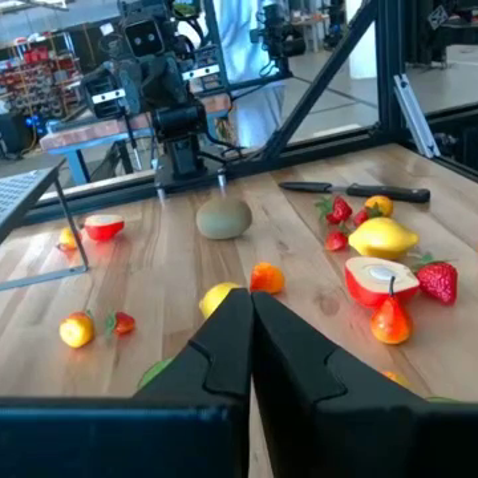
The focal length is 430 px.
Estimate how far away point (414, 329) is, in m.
0.336
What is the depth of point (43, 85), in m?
4.402
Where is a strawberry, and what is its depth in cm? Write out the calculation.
Position in the image: (436, 274)
Opposite edges: (434, 298), (437, 261)
Size in the image = √((437 - 434)² + (298 - 261)²) = 37 px
Real size ≈ 3.1 cm
Depth = focal length · real size / size in the image = 430 · 3.1 / 37 = 36.0 cm
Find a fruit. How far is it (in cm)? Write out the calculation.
Position in the image: (383, 239)
Opposite edges: (365, 222), (400, 256)
Size in the image = √((400 - 365)² + (256 - 222)²) = 49 px
Real size ≈ 4.6 cm
Depth = focal length · real size / size in the image = 430 · 4.6 / 49 = 40.4 cm
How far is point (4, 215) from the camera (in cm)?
36.9
